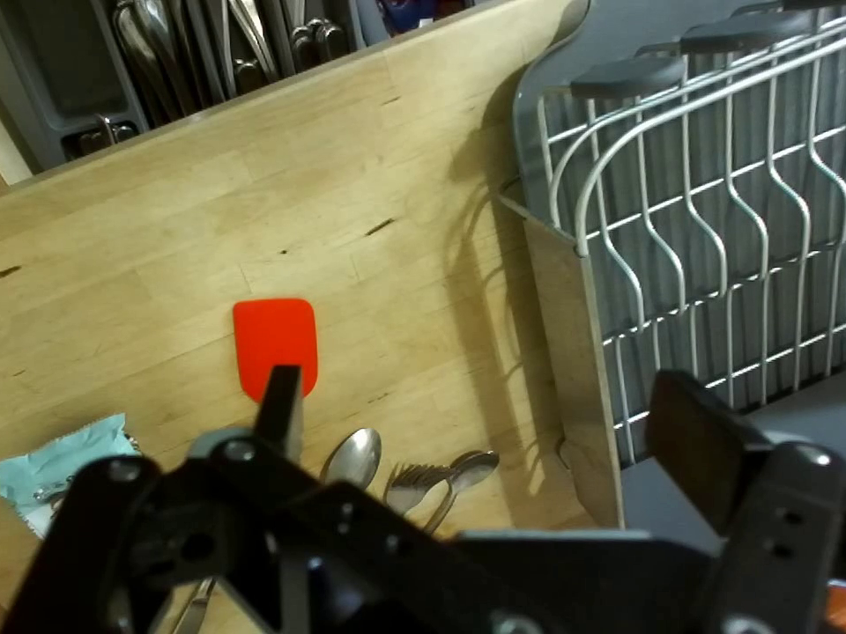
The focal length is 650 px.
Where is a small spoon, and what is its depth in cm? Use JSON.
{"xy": [473, 469], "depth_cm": 54.2}
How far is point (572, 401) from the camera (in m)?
0.442
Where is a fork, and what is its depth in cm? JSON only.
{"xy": [410, 490], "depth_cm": 55.2}
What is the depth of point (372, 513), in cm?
9.1
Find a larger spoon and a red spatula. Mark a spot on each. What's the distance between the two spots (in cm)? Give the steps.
Larger spoon: at (355, 455), depth: about 51.6 cm
Red spatula: at (277, 340), depth: about 45.2 cm
Difference across the image: about 10.9 cm
Depth difference = 51.6 - 45.2 = 6.4 cm
Distance = sqrt(difference across the image^2 + depth difference^2) = sqrt(10.9^2 + 6.4^2) = 12.6 cm
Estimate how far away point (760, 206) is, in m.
0.443
